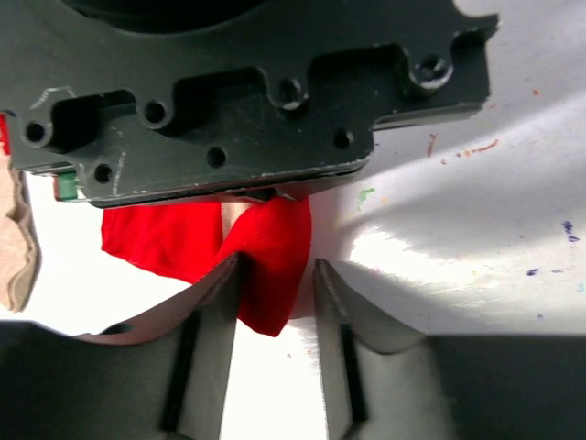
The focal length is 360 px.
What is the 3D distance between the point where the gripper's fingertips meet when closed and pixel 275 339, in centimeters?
4.1

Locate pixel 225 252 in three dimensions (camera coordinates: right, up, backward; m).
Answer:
(-0.029, -0.013, -0.160)

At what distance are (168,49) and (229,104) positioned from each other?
0.038ft

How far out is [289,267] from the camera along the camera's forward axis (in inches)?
5.59

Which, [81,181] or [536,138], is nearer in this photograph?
[81,181]

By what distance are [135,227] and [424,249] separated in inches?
6.87

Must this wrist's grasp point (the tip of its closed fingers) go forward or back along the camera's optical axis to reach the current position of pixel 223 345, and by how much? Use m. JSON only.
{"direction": "back", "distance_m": 0.037}

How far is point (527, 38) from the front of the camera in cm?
11.9

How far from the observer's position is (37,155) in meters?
0.06

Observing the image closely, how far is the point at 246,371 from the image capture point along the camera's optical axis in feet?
0.57

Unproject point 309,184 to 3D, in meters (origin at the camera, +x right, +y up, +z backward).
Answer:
(0.004, 0.008, -0.078)

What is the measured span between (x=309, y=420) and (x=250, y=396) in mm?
35

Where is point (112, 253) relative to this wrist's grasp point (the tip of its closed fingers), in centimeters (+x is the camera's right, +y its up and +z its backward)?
(-11.3, -0.3, -8.7)

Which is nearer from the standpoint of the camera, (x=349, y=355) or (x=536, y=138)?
(x=349, y=355)

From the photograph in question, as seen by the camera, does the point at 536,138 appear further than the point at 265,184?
Yes

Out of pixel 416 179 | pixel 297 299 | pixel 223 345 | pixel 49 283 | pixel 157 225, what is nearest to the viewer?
pixel 223 345

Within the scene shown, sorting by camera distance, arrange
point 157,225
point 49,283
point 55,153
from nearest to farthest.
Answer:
point 55,153 → point 157,225 → point 49,283

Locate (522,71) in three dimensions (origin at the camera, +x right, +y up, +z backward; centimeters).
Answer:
(7.7, 5.0, -11.9)

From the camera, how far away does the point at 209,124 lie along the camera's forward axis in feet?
0.19

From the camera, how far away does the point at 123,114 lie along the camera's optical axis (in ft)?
0.20

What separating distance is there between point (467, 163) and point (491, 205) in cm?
1.7

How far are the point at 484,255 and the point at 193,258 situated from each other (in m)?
0.14

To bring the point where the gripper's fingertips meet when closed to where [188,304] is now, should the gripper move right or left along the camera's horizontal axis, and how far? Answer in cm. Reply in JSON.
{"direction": "left", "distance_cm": 2.1}

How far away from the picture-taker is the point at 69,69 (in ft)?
0.18

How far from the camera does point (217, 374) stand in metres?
0.10

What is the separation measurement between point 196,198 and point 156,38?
0.04 meters

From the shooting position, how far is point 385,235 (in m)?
0.14
